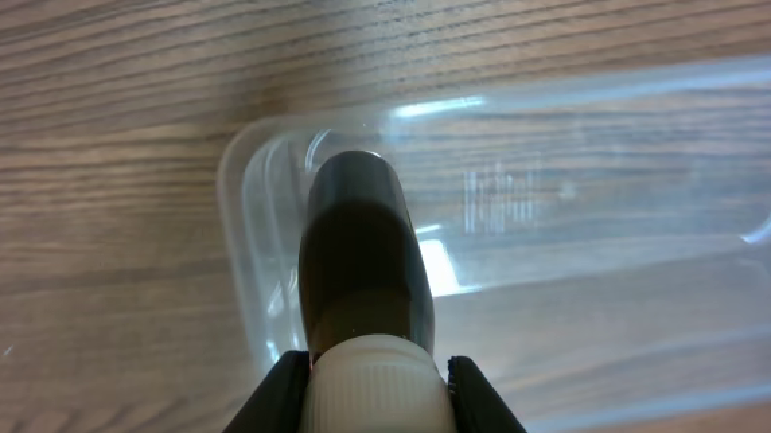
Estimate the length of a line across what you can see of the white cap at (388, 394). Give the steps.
True size ≈ 2.5 cm
Edge pixels: (306, 396), (447, 394)
Size in pixels = √((447 - 306)² + (396 - 394)²) = 141 px
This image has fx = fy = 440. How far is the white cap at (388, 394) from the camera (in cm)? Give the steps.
Distance = focal length · true size / size in pixels = 440 · 2.5 / 141 = 7.8 cm
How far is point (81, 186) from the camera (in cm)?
21.8
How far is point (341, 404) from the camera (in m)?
0.071
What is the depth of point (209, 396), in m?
0.269
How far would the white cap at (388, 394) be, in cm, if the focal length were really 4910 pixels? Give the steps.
Distance = focal length · true size / size in pixels = 4910 · 2.5 / 141 = 87.1 cm
